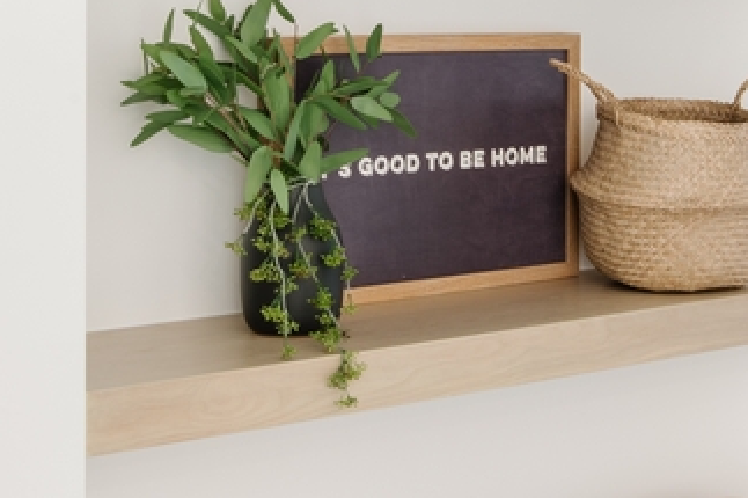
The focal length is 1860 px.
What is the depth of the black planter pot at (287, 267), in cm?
229.3
